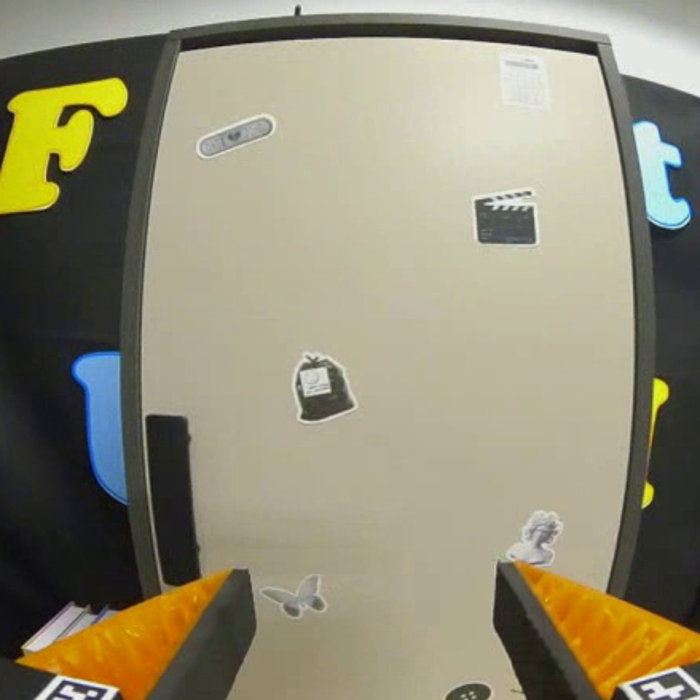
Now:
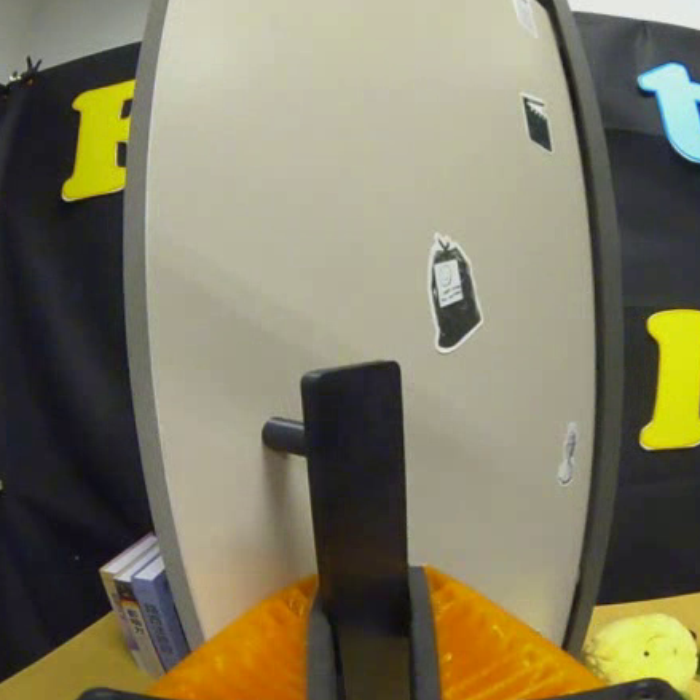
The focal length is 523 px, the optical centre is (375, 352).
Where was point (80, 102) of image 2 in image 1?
[16, 104]
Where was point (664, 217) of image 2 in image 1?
hidden
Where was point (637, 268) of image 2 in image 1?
hidden
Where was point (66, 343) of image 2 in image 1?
out of view
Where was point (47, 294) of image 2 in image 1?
out of view
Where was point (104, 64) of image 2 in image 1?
[48, 65]
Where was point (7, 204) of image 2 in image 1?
out of view
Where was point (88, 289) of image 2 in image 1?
out of view
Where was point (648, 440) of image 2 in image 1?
hidden
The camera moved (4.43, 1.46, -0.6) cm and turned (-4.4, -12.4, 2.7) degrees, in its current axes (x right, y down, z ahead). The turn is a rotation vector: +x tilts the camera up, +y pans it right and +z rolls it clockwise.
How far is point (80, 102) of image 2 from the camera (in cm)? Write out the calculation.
In image 1: (16, 104)
Lens distortion: too large to triangulate
Depth by eye ~ 88.5 cm
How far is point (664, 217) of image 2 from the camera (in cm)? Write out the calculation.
In image 1: hidden, so can't triangulate
Depth by eye ~ 83.0 cm
